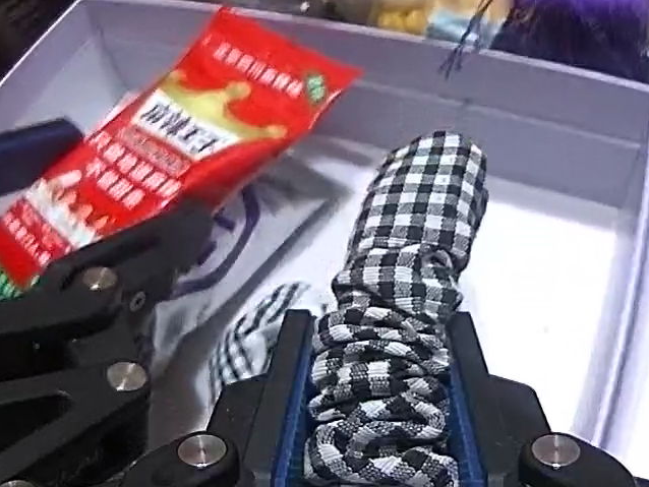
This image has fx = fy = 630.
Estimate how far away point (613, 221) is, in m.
0.20
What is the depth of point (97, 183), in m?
0.16
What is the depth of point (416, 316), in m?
0.11
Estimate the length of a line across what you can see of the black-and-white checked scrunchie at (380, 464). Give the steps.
Physical size ≈ 2.3 cm
Edges: (314, 358), (448, 369)
Size in the image = sqrt((448 - 314)^2 + (369 - 358)^2) = 134 px
